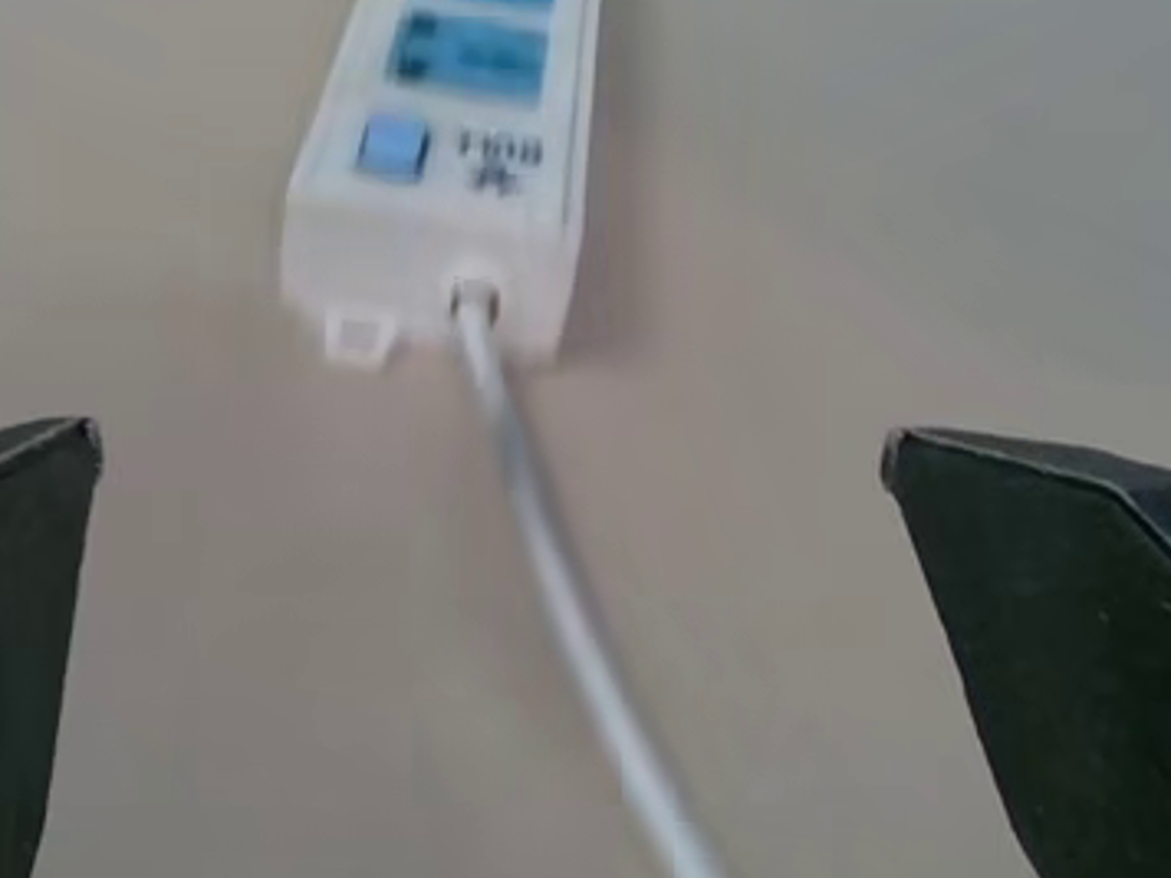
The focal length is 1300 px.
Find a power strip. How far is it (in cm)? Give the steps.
Position in the image: (435, 182)
Endpoints: (325, 95), (585, 132)
Size in pixels = sqrt((585 - 325)^2 + (132 - 95)^2) = 263 px
True size: about 5.7 cm
Distance from the camera = focal length * true size / size in pixels = 1300 * 5.7 / 263 = 28.2 cm
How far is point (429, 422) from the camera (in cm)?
26.9
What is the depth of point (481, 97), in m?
0.287
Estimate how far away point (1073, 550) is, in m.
0.078
